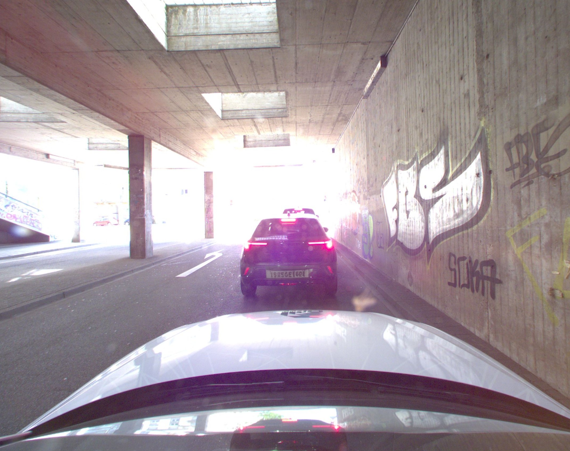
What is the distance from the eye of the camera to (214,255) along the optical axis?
9.78 meters

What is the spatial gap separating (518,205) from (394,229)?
10.1 ft

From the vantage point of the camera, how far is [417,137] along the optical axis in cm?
415

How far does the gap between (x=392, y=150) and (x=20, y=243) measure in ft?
68.1

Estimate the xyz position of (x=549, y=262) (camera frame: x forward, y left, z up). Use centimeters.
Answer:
(201, -217, -29)

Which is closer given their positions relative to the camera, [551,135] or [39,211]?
[551,135]

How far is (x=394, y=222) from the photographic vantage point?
210 inches

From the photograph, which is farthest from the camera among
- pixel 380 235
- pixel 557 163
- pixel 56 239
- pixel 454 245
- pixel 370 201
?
pixel 56 239

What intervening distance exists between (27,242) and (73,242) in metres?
2.50

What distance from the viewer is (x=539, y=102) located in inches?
78.7

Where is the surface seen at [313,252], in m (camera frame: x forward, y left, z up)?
(4.46, -0.52, -0.45)

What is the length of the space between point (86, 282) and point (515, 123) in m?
7.60

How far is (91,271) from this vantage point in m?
6.91

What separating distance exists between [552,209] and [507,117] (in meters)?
0.98

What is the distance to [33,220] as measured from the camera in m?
15.5

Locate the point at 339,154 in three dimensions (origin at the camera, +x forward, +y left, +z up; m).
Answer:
(11.80, -2.60, 3.32)

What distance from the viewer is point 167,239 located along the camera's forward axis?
16.9 m

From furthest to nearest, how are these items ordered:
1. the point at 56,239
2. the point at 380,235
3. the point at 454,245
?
the point at 56,239
the point at 380,235
the point at 454,245

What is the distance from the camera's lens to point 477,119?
8.95 feet

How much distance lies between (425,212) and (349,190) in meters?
5.91

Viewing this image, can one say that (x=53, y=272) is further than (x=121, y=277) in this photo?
Yes

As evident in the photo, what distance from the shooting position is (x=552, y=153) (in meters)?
1.93

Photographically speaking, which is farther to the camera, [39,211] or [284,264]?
[39,211]
